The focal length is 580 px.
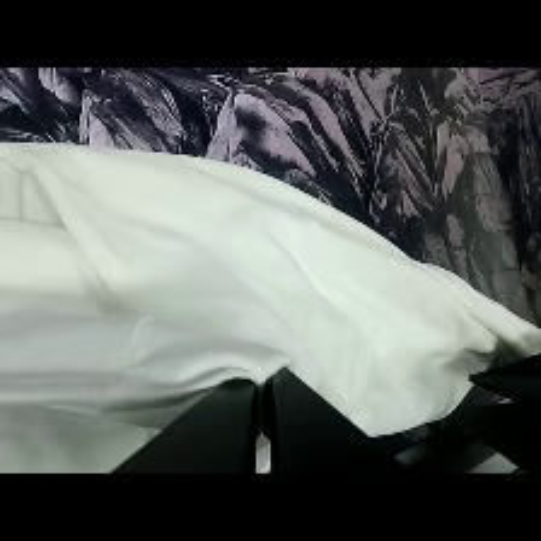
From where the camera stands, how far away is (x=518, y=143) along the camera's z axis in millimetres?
633

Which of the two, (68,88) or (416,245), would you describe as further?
(416,245)

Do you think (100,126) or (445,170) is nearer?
(100,126)

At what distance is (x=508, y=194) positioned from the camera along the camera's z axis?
0.611 m

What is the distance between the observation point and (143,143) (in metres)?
0.350

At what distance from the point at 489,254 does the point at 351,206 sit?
0.658ft

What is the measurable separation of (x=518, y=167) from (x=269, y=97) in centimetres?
34.8

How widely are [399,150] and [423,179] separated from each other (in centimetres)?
3.9

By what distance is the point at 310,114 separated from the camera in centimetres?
44.1

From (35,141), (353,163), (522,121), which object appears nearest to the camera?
(35,141)

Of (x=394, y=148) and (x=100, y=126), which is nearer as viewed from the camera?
(x=100, y=126)

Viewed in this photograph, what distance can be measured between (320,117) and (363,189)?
6.9 centimetres

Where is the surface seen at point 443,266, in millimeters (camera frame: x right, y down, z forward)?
(173, -13, 529)

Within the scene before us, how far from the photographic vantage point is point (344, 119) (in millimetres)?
464

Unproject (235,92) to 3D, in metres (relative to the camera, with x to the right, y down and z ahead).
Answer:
(-0.012, -0.129, 0.398)

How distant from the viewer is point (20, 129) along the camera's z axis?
305mm

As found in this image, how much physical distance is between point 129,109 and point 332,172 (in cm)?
17.2

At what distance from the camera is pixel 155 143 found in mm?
355

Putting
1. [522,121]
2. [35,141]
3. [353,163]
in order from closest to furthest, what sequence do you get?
[35,141] → [353,163] → [522,121]

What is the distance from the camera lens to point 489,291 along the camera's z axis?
57.5 cm

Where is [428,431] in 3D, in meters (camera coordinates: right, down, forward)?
(0.147, 0.126, 0.486)

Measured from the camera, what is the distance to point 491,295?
578 mm

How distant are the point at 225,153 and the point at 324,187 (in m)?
0.093
